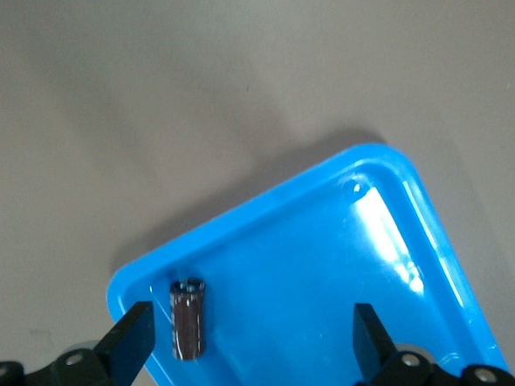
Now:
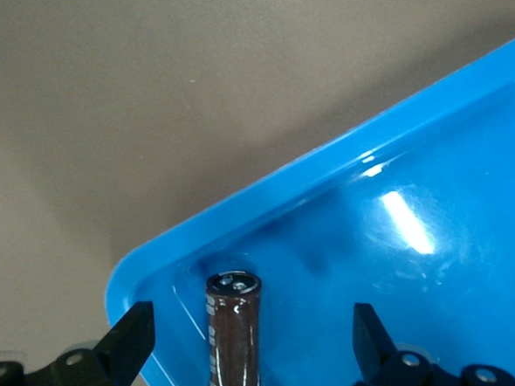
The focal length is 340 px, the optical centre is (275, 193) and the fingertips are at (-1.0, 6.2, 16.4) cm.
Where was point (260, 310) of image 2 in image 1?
[204, 303]
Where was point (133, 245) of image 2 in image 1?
[123, 262]
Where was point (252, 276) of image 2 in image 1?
[200, 282]
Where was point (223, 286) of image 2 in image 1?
[181, 289]
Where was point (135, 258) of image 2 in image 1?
[125, 272]
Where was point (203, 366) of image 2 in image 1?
[169, 339]
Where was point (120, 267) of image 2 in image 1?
[116, 278]
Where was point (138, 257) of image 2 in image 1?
[127, 271]
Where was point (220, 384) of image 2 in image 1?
[178, 349]
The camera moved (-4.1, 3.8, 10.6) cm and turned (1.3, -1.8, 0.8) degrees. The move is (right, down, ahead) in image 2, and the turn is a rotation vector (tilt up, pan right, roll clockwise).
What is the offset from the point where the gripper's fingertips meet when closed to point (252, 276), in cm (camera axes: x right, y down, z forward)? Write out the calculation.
Match in image 1: (200, 282)
Lens distortion: small
Corrected for the turn = (200, 282) rotated by (-1.3, 1.8, -0.8) degrees = (212, 291)
Disparity in x = 212 - 252 = -40 px
Pixels from centre = 212 - 275 = -63 px
Depth = (focal length × move right - pixels from centre × move ahead) / disparity = (340 × (-4.1) - (-63) × 10.6) / (-40) = (-1394 - (-667.8)) / (-40) = -726.2 / (-40) = 18.2 cm
Right of the camera = (x - centre x) × depth / focal length = (252 - 275) × 18.2 / 340 = -1.2 cm
Down from the camera = (y - centre y) × depth / focal length = (276 - 193) × 18.2 / 340 = 4.4 cm
From the fingertips = (right, down, depth) - fingertips = (-1.2, 4.4, 18.2) - (-1.0, 6.2, 16.4) = (-0.2, -1.8, 1.8) cm
Is that point where the fingertips would close? no
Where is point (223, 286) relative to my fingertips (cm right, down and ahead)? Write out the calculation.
Match in image 1: (181, 289)
Lens distortion: small
Corrected for the turn = (181, 289) rotated by (-1.3, 1.8, -0.8) degrees = (193, 298)
Disparity in x = 193 - 223 = -30 px
Pixels from centre = 193 - 275 = -82 px
Depth = (focal length × move right - pixels from centre × move ahead) / disparity = (340 × (-4.1) - (-82) × 10.6) / (-30) = (-1394 - (-869.2)) / (-30) = -524.8 / (-30) = 17.5 cm
Right of the camera = (x - centre x) × depth / focal length = (223 - 275) × 17.5 / 340 = -2.7 cm
Down from the camera = (y - centre y) × depth / focal length = (286 - 193) × 17.5 / 340 = 4.8 cm
From the fingertips = (right, down, depth) - fingertips = (-2.7, 4.8, 17.5) - (-1.0, 6.2, 16.4) = (-1.7, -1.4, 1.1) cm
Is that point where the fingertips would close? maybe
